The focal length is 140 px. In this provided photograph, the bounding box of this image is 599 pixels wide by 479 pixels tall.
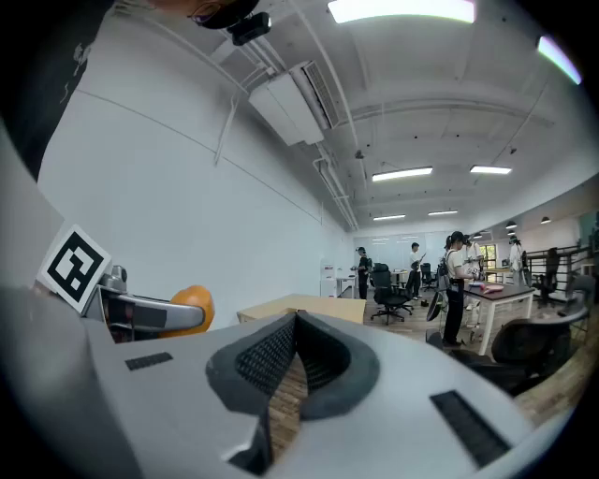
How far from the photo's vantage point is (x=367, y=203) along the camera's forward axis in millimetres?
5073

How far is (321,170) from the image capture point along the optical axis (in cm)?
214.2

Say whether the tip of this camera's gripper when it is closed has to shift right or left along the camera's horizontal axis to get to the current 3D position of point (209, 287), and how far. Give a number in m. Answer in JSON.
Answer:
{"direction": "left", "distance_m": 0.647}

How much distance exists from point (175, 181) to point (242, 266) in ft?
2.760

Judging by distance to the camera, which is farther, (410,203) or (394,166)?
(410,203)

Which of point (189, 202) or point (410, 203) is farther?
point (410, 203)

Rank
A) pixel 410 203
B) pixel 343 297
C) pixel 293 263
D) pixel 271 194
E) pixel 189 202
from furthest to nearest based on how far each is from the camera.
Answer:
pixel 410 203 → pixel 343 297 → pixel 293 263 → pixel 271 194 → pixel 189 202

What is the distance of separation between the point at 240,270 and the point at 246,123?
1.529 meters

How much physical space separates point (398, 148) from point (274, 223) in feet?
9.996

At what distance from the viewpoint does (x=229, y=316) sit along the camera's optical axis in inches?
40.01

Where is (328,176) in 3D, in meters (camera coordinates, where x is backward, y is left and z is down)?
(-2.367, -0.519, -1.137)

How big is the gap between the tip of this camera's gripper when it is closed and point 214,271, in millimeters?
1063

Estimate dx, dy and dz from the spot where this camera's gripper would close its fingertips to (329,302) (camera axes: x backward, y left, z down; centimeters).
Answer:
(-137.2, -34.1, 64.3)

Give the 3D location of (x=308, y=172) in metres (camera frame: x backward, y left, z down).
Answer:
(-2.638, -0.169, -1.337)

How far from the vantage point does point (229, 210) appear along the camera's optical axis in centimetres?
109.0

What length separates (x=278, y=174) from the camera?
5.701 feet

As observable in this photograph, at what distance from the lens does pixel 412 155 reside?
2.450m

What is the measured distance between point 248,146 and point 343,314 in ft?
6.090

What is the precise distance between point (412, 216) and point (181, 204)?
252.57 inches

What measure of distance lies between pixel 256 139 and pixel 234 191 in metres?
0.755

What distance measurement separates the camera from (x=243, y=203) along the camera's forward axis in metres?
1.229

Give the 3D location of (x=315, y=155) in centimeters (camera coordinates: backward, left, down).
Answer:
(-252.4, -31.4, -165.5)

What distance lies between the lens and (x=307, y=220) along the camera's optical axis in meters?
2.447

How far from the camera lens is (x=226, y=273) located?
1.040m

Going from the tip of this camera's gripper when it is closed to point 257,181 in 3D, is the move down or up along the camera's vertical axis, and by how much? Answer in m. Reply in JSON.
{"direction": "up", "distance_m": 0.678}

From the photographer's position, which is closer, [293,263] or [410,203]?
[293,263]

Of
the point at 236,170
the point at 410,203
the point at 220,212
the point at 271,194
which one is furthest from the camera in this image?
the point at 410,203
